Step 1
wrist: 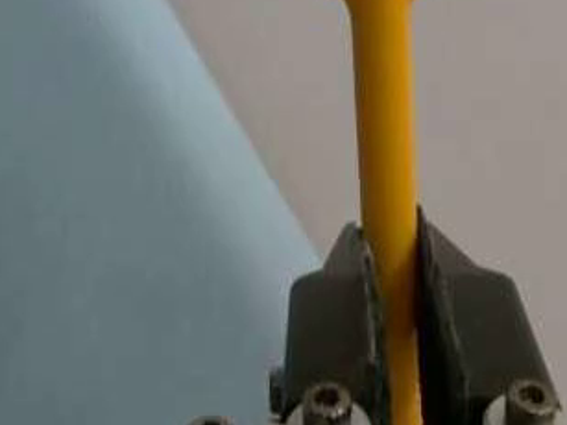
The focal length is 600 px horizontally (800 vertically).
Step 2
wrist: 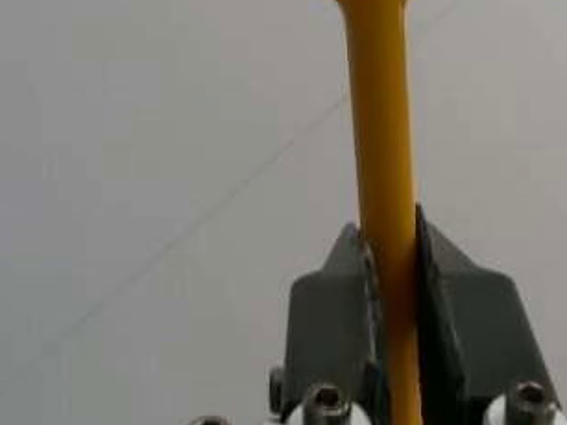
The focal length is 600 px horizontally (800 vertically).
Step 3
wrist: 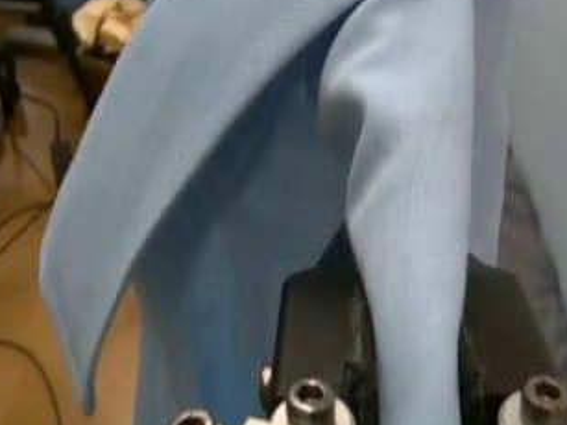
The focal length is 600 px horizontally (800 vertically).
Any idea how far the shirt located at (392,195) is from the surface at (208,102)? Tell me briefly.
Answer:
The distance is about 4.4 centimeters.
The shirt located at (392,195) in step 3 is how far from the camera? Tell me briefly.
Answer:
It's roughly 10.8 centimeters from the lens.
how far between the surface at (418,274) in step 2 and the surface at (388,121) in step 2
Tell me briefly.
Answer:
I get 2.4 centimeters.
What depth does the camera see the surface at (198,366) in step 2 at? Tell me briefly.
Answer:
Roughly 58.6 centimeters.
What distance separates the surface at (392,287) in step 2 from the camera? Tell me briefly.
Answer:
Roughly 11.8 centimeters from the viewpoint.
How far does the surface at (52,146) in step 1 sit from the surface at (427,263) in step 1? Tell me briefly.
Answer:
The distance is about 41.6 centimeters.
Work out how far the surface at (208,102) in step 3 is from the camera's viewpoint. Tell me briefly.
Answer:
Maybe 12.9 centimeters.
